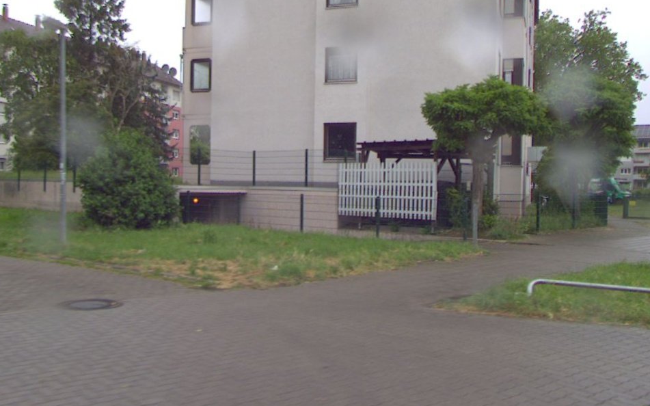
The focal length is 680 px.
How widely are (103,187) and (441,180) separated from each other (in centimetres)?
949

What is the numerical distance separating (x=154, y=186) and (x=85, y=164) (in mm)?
2035

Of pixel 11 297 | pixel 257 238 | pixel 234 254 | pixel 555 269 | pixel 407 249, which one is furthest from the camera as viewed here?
pixel 257 238

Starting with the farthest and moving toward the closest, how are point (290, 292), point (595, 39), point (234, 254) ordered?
point (595, 39), point (234, 254), point (290, 292)

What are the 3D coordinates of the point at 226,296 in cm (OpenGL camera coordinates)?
(-127, -115, -869)

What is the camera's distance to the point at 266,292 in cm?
912

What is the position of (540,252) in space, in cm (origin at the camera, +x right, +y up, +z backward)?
(447, -100, -1462)

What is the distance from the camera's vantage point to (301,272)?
10657mm

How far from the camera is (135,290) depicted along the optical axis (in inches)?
359

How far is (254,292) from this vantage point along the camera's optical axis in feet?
29.9

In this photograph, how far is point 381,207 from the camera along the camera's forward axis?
2056cm

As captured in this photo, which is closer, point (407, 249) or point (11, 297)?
point (11, 297)

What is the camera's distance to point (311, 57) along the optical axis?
25.9 metres

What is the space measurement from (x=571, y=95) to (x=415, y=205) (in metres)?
6.92

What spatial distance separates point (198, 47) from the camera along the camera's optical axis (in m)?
28.2

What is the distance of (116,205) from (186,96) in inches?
449

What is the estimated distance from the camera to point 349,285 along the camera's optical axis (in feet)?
32.1

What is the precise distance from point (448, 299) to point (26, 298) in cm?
525

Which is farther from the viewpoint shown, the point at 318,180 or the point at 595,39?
the point at 595,39

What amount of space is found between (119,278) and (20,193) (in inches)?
860

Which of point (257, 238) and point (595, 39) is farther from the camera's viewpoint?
point (595, 39)

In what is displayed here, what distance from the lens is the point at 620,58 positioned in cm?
8007

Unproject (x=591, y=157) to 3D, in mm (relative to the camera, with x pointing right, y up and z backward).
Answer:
(8679, 1433, -22967)
